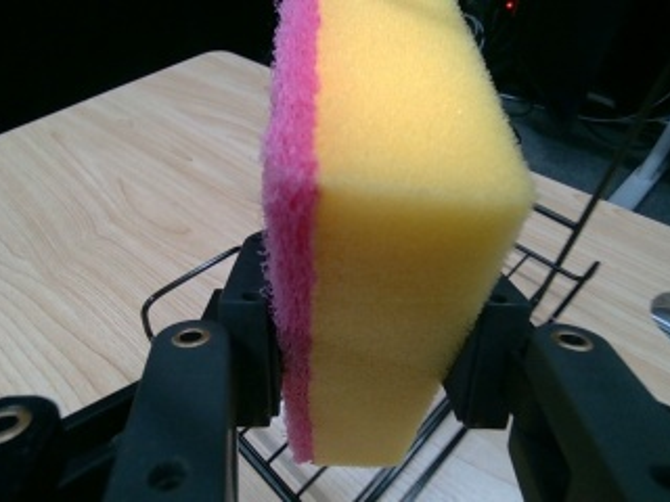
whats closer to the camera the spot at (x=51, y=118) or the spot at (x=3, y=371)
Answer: spot at (x=3, y=371)
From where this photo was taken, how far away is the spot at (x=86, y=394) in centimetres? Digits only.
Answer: 24.2
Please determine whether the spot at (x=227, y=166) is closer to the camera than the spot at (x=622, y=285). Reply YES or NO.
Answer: NO
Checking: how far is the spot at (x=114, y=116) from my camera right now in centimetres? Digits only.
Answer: 45.1
